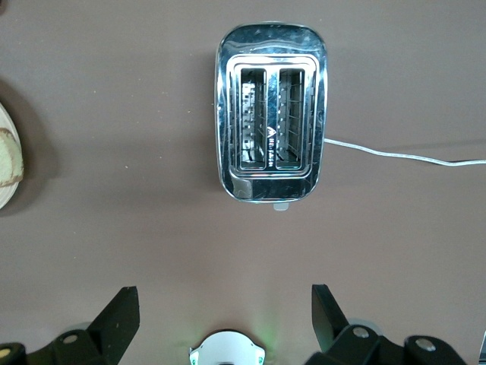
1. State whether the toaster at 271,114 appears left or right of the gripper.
right
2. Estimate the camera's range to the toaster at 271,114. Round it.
41 centimetres
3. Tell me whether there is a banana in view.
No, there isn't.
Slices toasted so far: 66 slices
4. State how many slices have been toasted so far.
So far, 66 slices have been toasted.
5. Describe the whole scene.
A shiny metal two-slot appliance with a white cord sits on a plain grayish-brown surface, seen from above. Part of a white plate holding a piece of bread shows at the left edge. Black gripper parts and a rounded white object are visible along the bottom.
